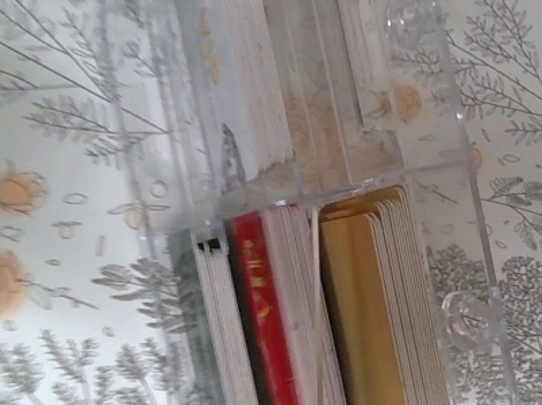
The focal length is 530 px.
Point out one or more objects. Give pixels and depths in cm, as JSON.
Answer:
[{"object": "card holder", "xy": [475, 300], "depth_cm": 25.0}, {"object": "red card", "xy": [256, 313], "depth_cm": 18.0}]

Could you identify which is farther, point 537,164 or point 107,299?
point 537,164

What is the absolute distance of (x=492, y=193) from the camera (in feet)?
0.844

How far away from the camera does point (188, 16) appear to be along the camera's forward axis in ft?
0.711

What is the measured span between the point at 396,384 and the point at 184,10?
0.168 meters

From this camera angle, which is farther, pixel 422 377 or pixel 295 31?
pixel 295 31

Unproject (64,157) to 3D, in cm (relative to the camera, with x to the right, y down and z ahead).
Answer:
(-8.5, -1.8, 22.8)

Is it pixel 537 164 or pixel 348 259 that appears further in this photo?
pixel 537 164

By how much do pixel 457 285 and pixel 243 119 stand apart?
14.7 cm

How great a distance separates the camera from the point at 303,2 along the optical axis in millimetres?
251

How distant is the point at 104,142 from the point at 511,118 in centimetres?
19.6

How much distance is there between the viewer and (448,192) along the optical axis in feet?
0.831

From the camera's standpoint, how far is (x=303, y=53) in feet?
0.814

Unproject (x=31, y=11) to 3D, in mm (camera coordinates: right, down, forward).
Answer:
(-99, -79, 231)

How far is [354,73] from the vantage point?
0.251 meters

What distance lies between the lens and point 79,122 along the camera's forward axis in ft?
0.754

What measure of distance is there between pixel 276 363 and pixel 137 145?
0.377ft

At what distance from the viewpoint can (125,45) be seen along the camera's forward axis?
236mm
